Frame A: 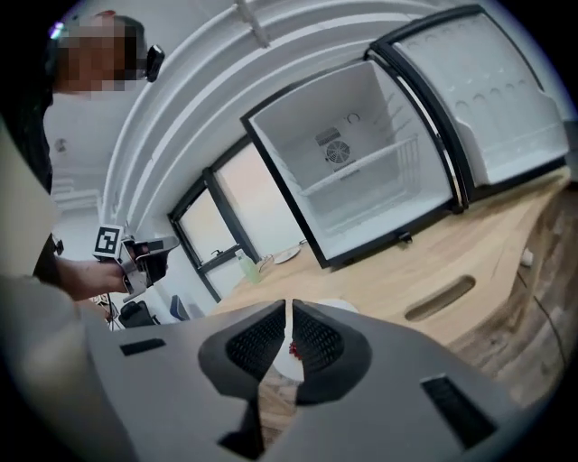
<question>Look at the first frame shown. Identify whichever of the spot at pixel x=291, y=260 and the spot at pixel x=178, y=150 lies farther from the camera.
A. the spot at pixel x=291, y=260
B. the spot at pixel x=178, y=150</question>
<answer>B</answer>
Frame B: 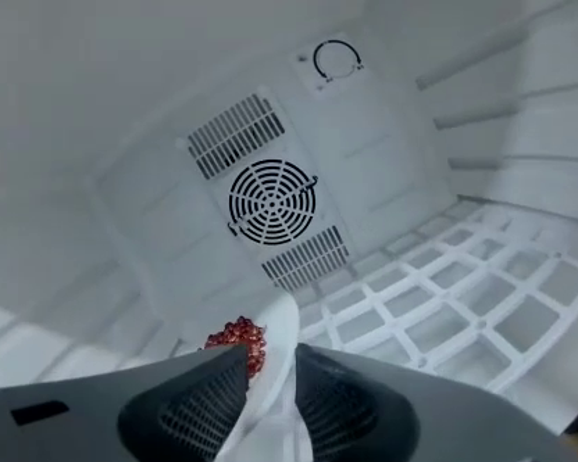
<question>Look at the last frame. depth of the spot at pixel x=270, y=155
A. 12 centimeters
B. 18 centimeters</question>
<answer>B</answer>
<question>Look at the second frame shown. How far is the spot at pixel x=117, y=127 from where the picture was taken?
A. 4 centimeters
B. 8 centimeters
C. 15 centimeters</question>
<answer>C</answer>
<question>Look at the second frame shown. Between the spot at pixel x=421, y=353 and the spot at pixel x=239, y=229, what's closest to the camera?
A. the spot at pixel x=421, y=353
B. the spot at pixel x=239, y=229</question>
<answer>A</answer>
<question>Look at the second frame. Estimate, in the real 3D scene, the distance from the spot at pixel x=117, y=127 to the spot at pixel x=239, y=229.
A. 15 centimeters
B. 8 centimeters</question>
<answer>A</answer>
